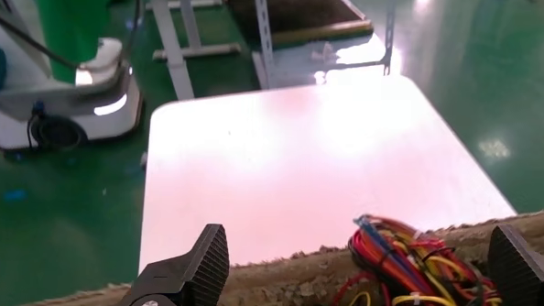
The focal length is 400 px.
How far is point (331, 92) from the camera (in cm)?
88.1
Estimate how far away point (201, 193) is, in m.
0.68
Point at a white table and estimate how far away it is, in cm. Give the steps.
Position in the image: (307, 161)
Opposite edges: (145, 192), (464, 145)
Size in the image = sqrt((464 - 145)^2 + (192 - 145)^2) = 322 px
True size: about 57.9 cm
Depth = focal length * true size / size in the image = 400 * 57.9 / 322 = 71.9 cm
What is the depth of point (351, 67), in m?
1.58
